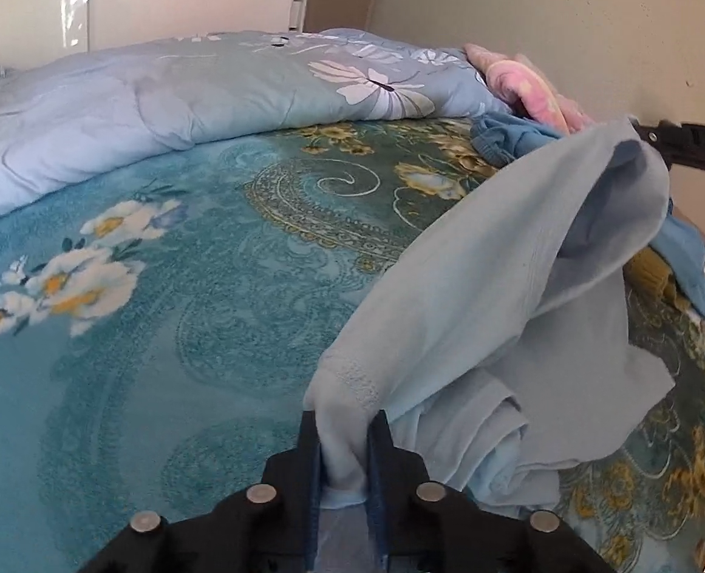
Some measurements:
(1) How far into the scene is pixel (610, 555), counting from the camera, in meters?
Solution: 0.140
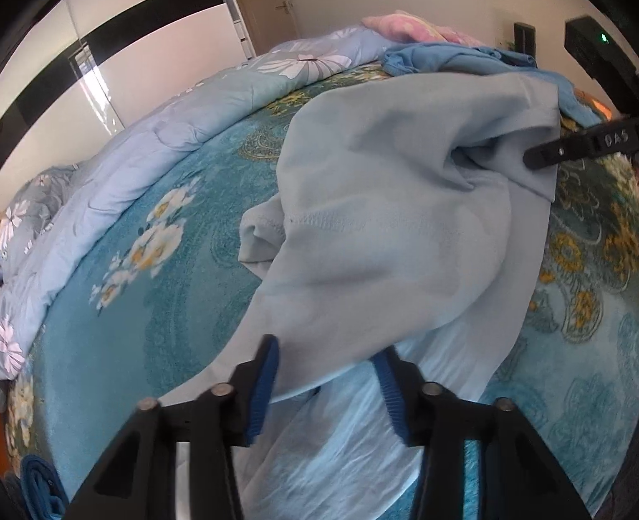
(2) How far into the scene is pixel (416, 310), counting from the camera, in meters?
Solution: 0.110
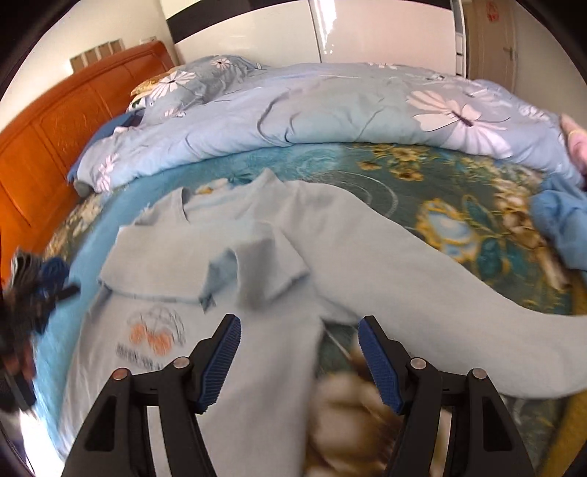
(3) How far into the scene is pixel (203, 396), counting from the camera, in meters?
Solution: 0.060
